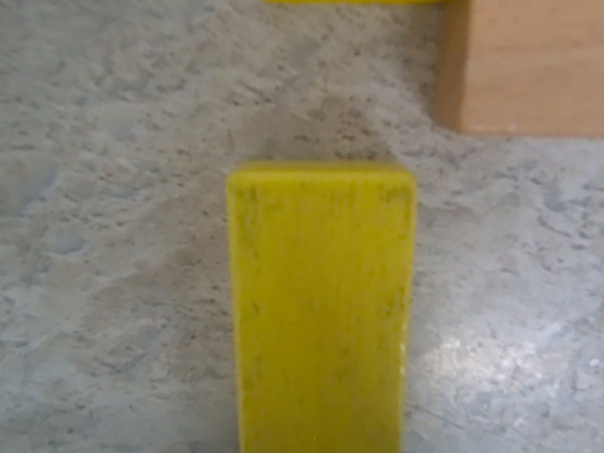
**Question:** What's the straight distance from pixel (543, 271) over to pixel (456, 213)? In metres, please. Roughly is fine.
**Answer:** 0.02 m

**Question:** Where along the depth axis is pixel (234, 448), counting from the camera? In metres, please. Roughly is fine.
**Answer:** 0.09 m

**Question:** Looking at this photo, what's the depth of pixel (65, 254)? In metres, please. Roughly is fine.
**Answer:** 0.08 m

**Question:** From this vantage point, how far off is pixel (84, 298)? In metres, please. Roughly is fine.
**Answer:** 0.08 m

